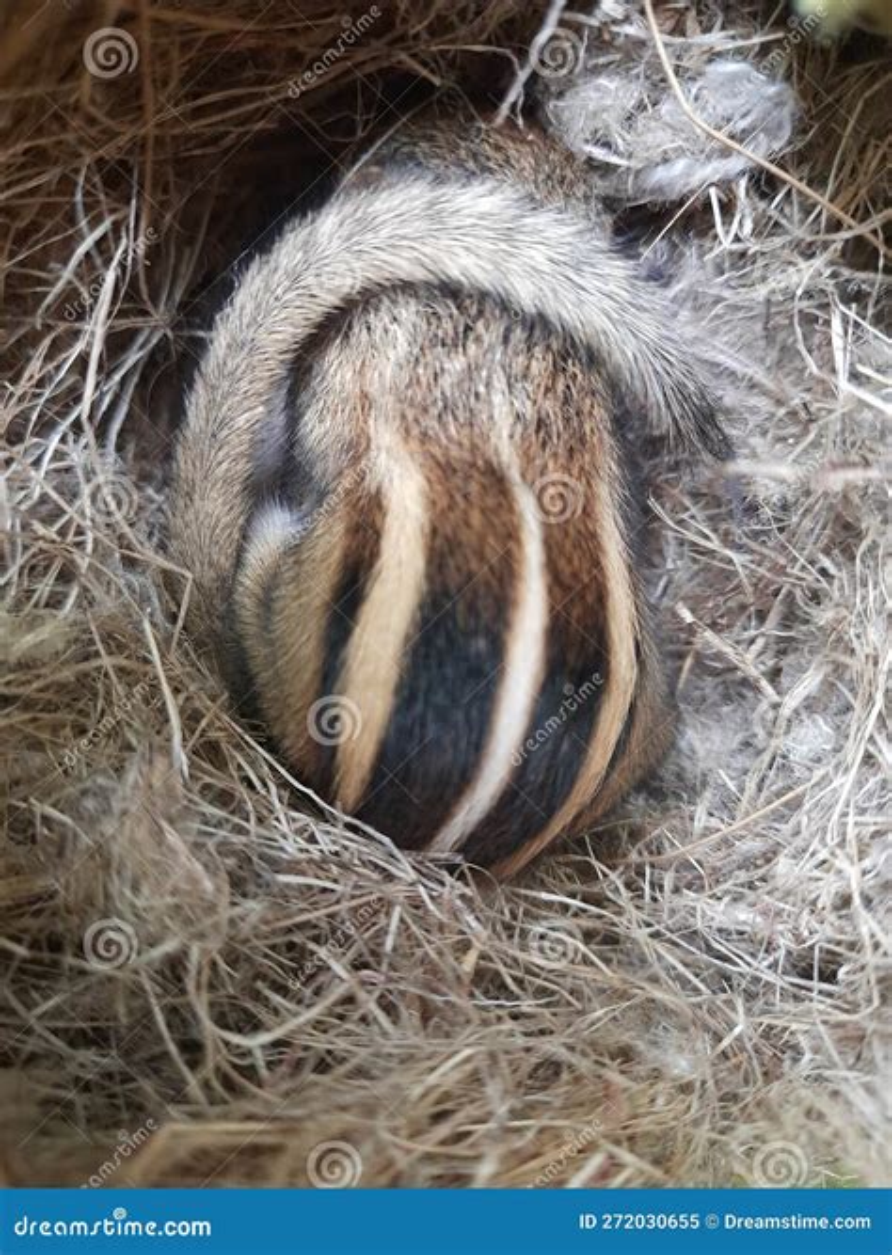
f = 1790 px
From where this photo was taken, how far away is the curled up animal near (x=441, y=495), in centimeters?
21.0

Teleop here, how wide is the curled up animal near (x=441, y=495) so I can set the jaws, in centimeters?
6.7

